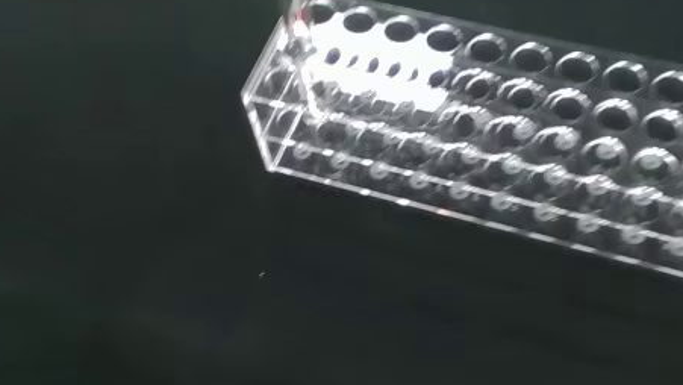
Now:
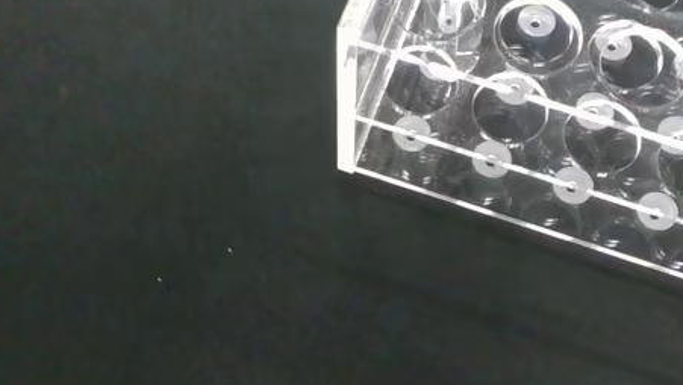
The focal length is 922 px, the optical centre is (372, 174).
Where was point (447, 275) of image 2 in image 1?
[296, 213]
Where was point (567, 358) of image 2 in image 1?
[353, 248]
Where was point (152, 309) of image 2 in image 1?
[150, 237]
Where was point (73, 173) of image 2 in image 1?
[114, 177]
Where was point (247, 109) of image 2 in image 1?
[200, 142]
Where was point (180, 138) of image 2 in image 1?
[166, 158]
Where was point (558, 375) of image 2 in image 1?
[348, 256]
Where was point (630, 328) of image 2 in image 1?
[387, 233]
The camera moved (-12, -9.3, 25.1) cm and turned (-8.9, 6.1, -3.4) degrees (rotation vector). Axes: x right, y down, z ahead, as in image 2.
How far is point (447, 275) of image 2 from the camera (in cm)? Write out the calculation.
In image 1: (296, 213)
Lens distortion: small
With the camera's turn undone = (296, 213) rotated by (8.9, -6.1, 3.4) degrees = (197, 61)
Parallax in x = 197 - 447 = -250 px
Pixels from centre = 197 - 372 = -175 px
Depth = (focal length * move right - pixels from centre * move ahead) / parallax = (922 * (-12) - (-175) * 25.1) / (-250) = (-11064 - (-4392.5)) / (-250) = -6671.5 / (-250) = 26.7 cm
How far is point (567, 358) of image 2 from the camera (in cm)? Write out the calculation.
In image 1: (353, 248)
Lens distortion: small
With the camera's turn undone = (353, 248) rotated by (8.9, -6.1, 3.4) degrees = (254, 100)
Parallax in x = 254 - 567 = -313 px
Pixels from centre = 254 - 372 = -118 px
Depth = (focal length * move right - pixels from centre * move ahead) / parallax = (922 * (-12) - (-118) * 25.1) / (-313) = (-11064 - (-2961.8)) / (-313) = -8102.2 / (-313) = 25.9 cm
